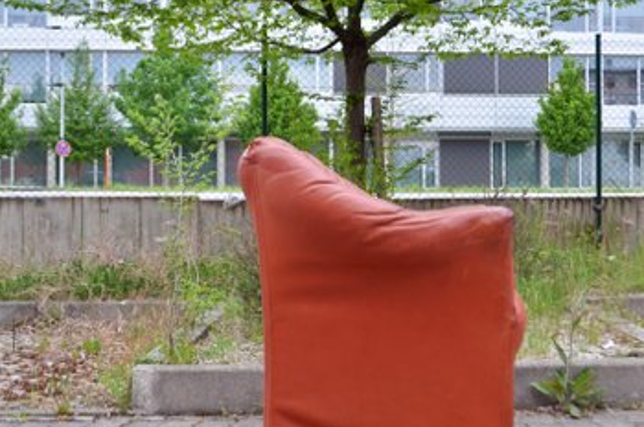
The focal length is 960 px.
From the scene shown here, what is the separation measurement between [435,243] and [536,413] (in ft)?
7.21

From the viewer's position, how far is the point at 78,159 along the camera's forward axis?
134ft

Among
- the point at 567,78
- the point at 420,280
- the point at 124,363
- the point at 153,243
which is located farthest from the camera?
the point at 567,78

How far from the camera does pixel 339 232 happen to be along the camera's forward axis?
3894 millimetres

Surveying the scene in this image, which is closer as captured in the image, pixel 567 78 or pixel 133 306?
pixel 133 306

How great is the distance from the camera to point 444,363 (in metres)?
3.90

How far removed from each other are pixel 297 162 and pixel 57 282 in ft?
17.8

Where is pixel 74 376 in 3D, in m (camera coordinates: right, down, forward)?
(-1.63, 1.07, 6.50)

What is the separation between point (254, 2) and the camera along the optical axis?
9.34m

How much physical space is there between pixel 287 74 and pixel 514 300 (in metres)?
7.30

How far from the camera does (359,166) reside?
902 centimetres

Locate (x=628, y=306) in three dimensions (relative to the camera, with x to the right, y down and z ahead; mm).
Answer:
(2650, 806, 8223)

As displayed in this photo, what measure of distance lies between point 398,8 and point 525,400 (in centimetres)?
456

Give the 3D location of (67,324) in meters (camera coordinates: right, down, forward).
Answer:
(-2.05, 0.90, 7.95)

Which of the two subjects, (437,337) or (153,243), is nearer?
(437,337)

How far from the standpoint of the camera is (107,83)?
44426 mm

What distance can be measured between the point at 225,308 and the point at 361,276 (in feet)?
11.6

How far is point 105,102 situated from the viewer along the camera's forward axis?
42.3m

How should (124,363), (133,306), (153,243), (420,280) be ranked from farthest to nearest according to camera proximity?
(153,243) > (133,306) > (124,363) > (420,280)

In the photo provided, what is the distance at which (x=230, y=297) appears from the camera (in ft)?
24.6

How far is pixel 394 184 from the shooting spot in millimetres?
9424

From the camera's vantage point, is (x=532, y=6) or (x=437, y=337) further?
(x=532, y=6)

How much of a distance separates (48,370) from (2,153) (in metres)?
27.5
